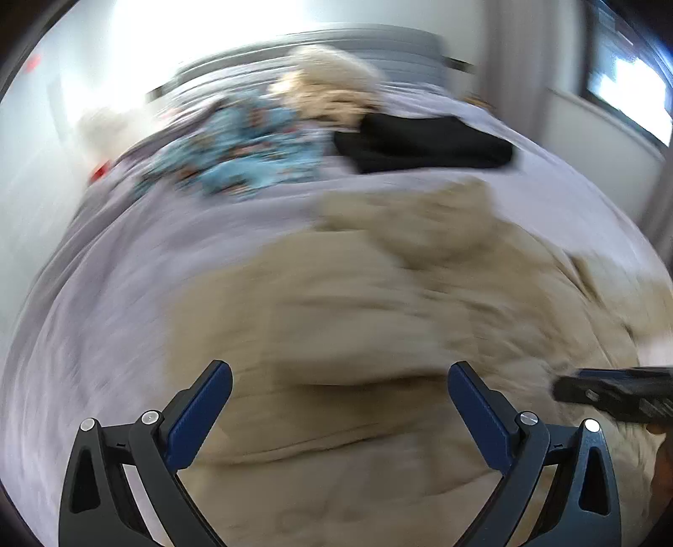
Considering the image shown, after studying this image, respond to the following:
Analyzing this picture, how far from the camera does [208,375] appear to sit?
0.091m

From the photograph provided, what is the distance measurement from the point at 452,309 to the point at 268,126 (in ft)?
2.052

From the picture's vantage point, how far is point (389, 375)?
0.597 ft

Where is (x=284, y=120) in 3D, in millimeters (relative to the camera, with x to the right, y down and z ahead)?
(-150, -452, 592)

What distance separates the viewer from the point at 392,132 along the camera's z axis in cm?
48.0

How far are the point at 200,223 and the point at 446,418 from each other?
0.419 meters

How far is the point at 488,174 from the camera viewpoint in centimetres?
49.7

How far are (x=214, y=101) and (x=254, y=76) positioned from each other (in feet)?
2.149

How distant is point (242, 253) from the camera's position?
1.033ft

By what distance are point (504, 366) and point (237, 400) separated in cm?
24.3

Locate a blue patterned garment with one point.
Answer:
(252, 152)

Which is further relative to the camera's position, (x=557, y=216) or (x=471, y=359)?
(x=557, y=216)

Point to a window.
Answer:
(631,92)

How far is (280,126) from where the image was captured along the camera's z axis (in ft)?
1.947

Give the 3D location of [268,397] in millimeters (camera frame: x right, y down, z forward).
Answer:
(-54, 86, 183)

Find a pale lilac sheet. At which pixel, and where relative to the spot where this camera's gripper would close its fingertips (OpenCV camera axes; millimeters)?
(125, 274), offset (-340, -54, 180)

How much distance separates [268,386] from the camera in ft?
0.616

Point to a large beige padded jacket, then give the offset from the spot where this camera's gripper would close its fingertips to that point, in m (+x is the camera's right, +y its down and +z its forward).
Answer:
(378,303), offset (0.034, -0.020, 0.089)

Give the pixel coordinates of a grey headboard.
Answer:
(336, 38)

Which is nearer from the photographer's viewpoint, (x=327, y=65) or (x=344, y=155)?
(x=344, y=155)

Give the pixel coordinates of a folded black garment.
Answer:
(425, 142)

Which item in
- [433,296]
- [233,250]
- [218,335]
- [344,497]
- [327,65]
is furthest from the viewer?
[327,65]

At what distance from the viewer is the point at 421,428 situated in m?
0.174
